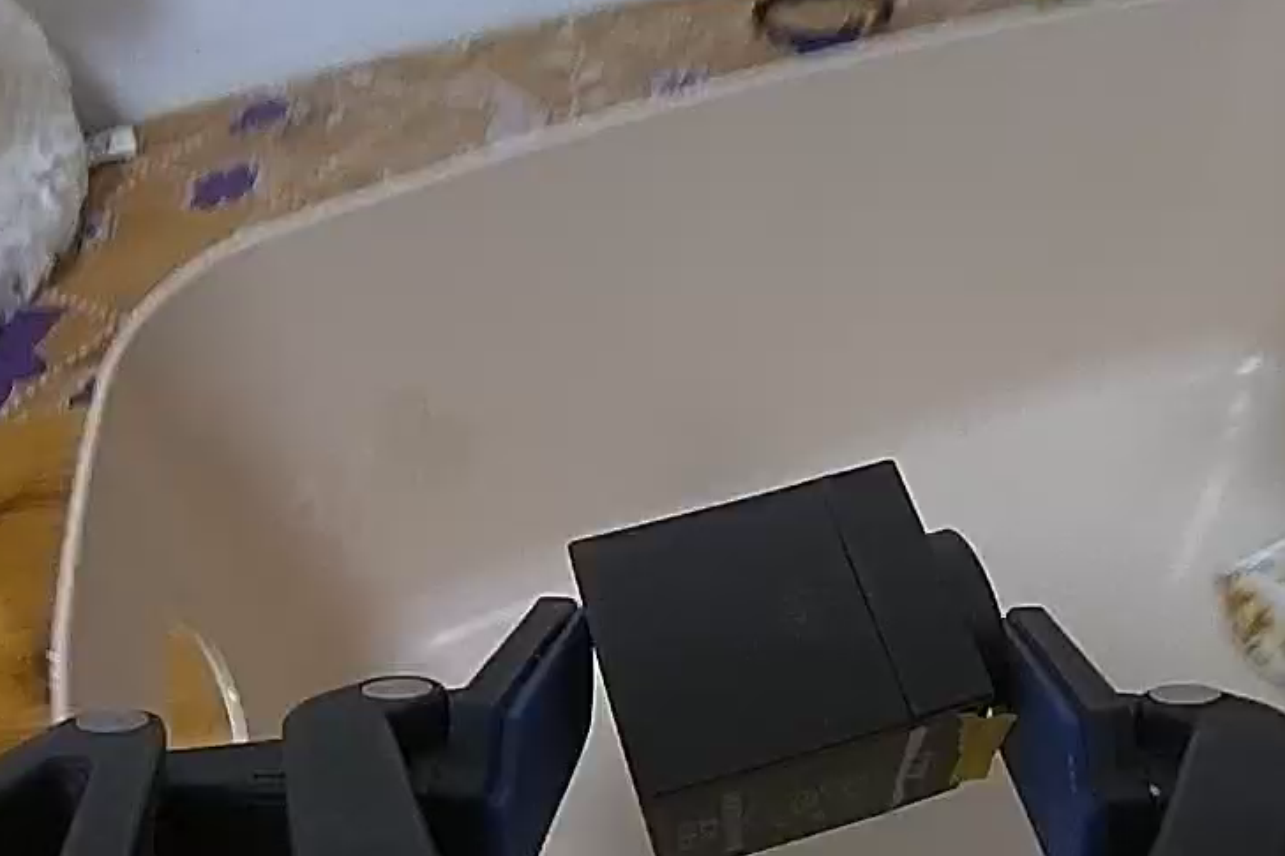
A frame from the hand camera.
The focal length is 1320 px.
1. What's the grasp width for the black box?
4.2 cm
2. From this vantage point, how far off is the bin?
28.9 cm
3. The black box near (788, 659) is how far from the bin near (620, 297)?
16.7 cm
